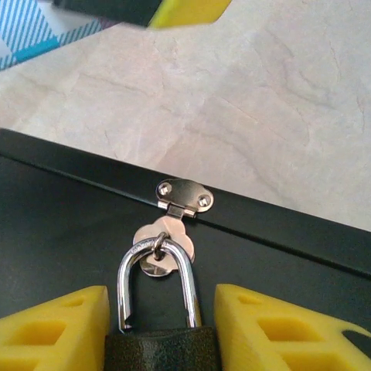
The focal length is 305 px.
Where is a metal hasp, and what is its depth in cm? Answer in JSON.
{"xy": [183, 197], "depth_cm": 11.9}
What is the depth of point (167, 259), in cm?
10.6
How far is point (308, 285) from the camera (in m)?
0.096
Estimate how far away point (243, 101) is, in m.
0.370
